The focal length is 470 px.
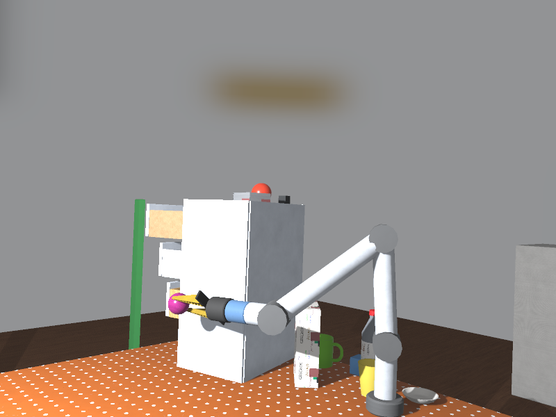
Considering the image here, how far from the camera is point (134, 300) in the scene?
2.59 m

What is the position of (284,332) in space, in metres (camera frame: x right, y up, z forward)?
(0.021, -0.388, 1.474)

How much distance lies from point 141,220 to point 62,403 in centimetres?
156.2

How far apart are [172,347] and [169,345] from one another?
28 mm

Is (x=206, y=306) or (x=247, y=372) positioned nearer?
(x=206, y=306)

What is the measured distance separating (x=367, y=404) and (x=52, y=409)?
2.393 ft

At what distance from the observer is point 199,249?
1.37m

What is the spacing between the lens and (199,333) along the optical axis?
1363mm

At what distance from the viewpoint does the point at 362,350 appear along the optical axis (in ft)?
4.26

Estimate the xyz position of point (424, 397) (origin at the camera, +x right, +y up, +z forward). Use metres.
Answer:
(0.380, -0.489, 1.216)

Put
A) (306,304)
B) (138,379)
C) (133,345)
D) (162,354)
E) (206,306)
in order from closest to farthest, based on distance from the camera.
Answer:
(306,304) → (206,306) → (138,379) → (162,354) → (133,345)

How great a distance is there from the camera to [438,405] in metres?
1.18

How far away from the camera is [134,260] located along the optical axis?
2.61m

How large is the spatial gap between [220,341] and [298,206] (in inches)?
19.33

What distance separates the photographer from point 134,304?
2588 mm

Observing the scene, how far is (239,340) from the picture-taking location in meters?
1.29

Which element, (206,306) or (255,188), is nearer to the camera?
(206,306)
